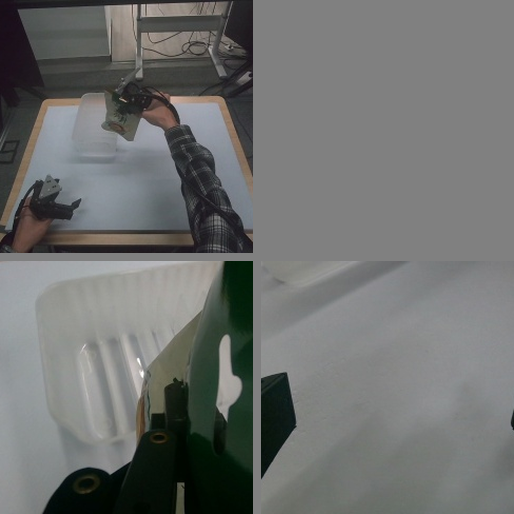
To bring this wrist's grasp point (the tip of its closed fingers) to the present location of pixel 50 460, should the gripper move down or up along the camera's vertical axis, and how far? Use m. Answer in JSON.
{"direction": "down", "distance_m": 0.069}

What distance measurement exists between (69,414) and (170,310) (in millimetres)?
168

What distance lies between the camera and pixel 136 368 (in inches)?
11.08

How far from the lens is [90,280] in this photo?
222mm

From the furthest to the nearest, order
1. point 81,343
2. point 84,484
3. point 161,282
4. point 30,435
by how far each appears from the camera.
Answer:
point 81,343 > point 30,435 > point 161,282 > point 84,484

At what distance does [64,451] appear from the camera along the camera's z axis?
25.2cm

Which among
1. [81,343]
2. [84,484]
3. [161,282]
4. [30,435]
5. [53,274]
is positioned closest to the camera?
[84,484]

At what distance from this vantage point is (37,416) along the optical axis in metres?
0.269

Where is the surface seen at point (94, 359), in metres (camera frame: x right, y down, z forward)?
(-0.038, -0.034, 0.290)

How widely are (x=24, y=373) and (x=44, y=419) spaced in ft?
0.208

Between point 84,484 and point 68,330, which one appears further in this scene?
point 68,330

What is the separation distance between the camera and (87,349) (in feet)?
0.975

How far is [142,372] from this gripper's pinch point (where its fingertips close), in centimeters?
17.2

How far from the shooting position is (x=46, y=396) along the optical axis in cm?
27.7

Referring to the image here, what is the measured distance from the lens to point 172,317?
0.281m

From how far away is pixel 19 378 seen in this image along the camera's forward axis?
28.7 centimetres

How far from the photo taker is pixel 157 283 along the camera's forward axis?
0.775ft

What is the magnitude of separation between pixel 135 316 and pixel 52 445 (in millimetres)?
170

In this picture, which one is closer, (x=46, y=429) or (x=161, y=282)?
(x=161, y=282)

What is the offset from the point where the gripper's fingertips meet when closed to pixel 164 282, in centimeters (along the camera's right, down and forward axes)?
(1.2, -11.7, 12.8)

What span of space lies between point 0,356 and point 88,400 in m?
0.120

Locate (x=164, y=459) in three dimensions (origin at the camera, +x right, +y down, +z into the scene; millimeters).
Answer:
(11, 21, 65)

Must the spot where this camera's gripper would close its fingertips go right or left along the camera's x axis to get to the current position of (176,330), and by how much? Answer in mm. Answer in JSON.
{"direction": "right", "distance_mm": 39}

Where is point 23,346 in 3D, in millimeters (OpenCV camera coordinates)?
(-123, -50, 303)

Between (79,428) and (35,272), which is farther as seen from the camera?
(35,272)

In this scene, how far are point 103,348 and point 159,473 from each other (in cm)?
24.8

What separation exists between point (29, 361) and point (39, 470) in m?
0.127
